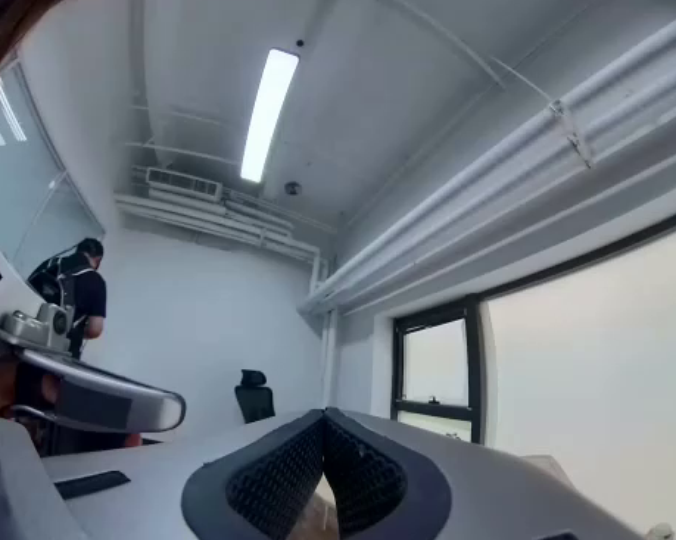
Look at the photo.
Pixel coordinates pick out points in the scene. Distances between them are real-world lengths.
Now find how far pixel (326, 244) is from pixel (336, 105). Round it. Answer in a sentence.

In the real scene, pixel (336, 105) and pixel (326, 244) are separated by 6 feet, point to point.

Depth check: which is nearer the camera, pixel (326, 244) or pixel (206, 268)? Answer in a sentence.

Comparing how far pixel (326, 244) and pixel (206, 268) are from the camera, the nearer is pixel (206, 268).

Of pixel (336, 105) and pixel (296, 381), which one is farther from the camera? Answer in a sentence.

Between pixel (296, 381) and pixel (336, 105), the more distant from the lens is pixel (296, 381).

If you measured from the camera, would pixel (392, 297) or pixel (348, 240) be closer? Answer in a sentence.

Between pixel (348, 240) and pixel (392, 297), the nearer to the camera turns out to be pixel (392, 297).

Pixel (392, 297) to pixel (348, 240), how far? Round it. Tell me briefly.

The estimated distance from pixel (348, 240) to pixel (392, 297) is 4 feet.

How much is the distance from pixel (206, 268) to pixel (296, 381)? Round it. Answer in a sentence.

The direct distance between pixel (206, 268) and pixel (296, 381) works out to 6 feet.

